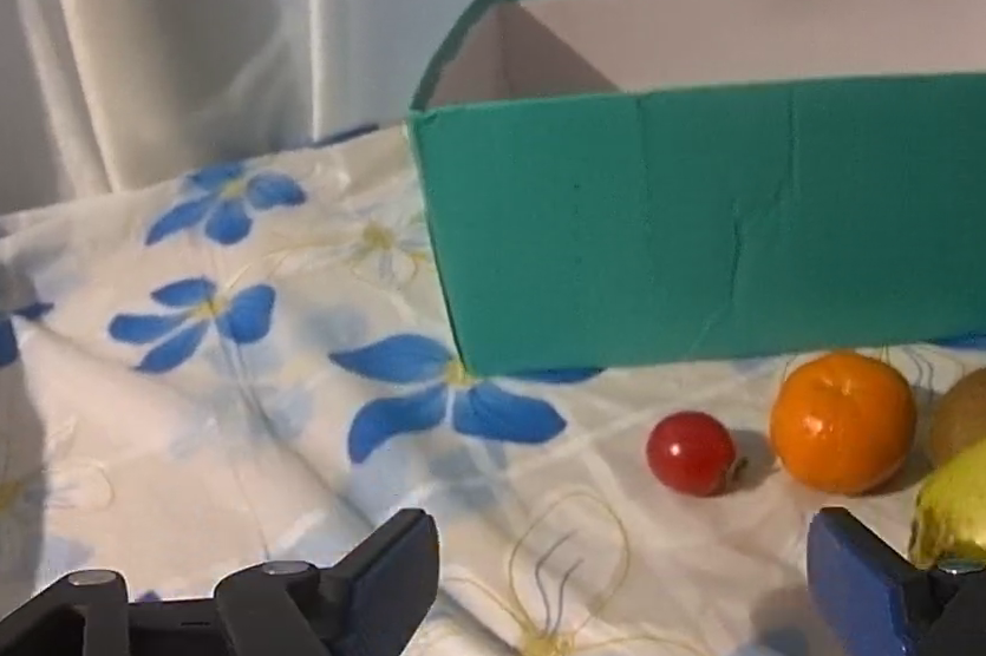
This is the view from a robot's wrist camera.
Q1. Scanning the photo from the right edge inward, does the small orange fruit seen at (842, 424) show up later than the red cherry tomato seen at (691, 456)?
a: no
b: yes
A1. a

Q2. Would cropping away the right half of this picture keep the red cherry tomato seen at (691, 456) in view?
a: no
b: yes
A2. a

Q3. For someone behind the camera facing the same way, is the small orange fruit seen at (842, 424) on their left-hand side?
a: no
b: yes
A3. a

